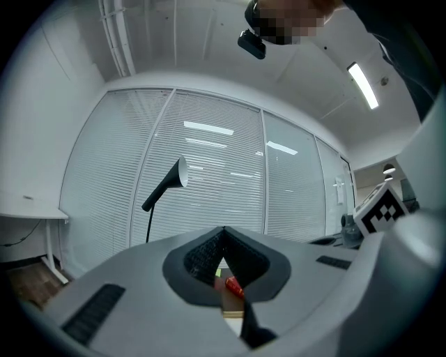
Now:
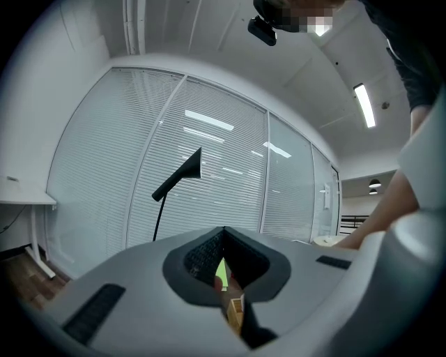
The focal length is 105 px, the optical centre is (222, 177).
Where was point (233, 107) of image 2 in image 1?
[225, 111]
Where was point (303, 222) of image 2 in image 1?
[315, 220]
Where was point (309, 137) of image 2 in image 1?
[312, 129]
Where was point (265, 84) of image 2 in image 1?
[257, 83]
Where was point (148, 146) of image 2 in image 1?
[146, 159]
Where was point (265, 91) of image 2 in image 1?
[258, 89]
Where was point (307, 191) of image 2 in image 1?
[316, 186]
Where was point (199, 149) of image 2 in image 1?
[181, 156]
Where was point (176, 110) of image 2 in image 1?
[169, 122]
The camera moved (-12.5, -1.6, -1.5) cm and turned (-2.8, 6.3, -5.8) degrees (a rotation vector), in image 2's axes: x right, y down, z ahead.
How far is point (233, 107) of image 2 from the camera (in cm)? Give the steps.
Match in image 1: (225, 111)
Lens distortion: too large to triangulate
Estimated depth ≈ 99.4 cm
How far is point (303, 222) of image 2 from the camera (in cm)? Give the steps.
Match in image 1: (315, 220)
Lens distortion: too large to triangulate
Estimated depth ≈ 114.4 cm
